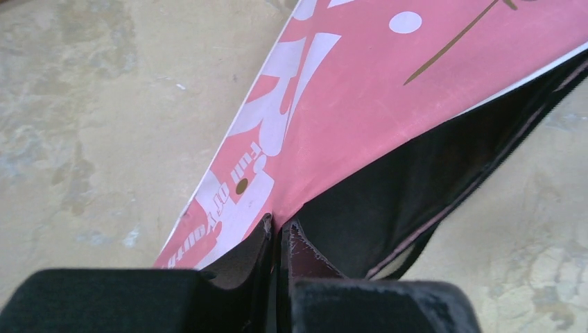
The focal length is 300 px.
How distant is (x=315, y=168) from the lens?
14.6 cm

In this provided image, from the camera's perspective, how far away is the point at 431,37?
16.0cm

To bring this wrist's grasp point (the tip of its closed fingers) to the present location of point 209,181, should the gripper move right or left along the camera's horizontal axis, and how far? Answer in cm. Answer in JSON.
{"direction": "left", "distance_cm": 7.6}

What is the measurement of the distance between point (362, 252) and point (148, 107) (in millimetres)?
249

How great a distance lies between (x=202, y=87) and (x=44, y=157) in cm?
17.8

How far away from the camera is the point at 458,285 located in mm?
284

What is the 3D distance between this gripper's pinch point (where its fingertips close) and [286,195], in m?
0.013

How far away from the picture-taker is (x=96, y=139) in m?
0.294

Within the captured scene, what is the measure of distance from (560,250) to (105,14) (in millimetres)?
485

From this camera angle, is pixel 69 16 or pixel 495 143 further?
pixel 69 16

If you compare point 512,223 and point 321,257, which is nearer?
point 321,257

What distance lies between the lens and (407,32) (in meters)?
0.165

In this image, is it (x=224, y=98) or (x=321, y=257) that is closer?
(x=321, y=257)

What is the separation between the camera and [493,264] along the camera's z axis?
0.918ft

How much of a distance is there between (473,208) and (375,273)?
0.362ft

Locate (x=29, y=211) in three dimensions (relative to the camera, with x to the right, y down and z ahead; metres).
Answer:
(-0.277, 0.044, 0.304)

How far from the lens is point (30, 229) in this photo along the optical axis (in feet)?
1.002

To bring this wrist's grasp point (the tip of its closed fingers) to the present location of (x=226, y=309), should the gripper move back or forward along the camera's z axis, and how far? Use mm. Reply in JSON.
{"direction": "back", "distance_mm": 104}

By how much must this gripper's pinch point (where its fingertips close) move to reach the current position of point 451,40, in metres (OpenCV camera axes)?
(0.089, -0.093, 0.009)

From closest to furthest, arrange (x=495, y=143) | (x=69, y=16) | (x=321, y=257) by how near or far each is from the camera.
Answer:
(x=321, y=257)
(x=495, y=143)
(x=69, y=16)

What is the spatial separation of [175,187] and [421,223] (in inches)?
9.38

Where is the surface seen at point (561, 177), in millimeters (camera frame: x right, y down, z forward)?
(240, 8, 269)

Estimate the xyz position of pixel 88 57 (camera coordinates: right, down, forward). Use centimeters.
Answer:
(-20.5, -10.9, 28.7)

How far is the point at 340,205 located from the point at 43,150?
0.302m

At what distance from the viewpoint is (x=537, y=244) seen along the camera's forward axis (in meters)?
0.276

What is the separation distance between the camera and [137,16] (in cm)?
28.1

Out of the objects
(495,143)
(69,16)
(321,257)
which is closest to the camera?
(321,257)
